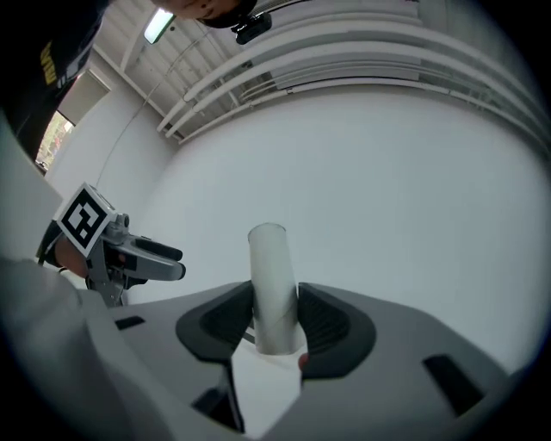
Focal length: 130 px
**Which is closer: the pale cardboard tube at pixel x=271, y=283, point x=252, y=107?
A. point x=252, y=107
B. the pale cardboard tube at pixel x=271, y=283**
B

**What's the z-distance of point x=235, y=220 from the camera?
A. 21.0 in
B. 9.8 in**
A

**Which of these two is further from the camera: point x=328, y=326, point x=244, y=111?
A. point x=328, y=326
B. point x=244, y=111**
B

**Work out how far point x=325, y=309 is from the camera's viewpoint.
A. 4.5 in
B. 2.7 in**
B

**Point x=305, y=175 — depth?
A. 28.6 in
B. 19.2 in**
B

